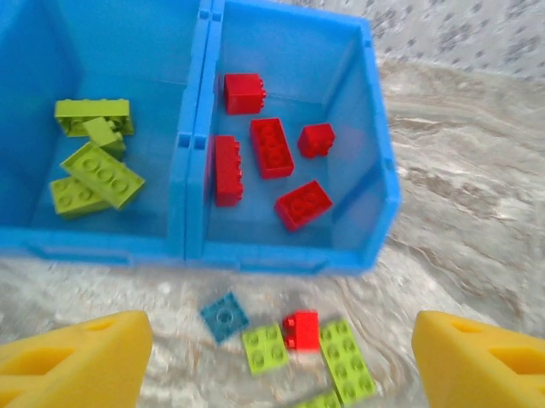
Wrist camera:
Q1. Does nudging the blue brick seen at (225, 316) toward the left edge of the picture mean closing in on the longer green brick seen at (347, 359) sideways?
A1. no

Q2. Suppose the blue brick seen at (225, 316) is moved to where the longer green brick seen at (347, 359) now sits. Which way does it go in the image, right or left?
A2. right

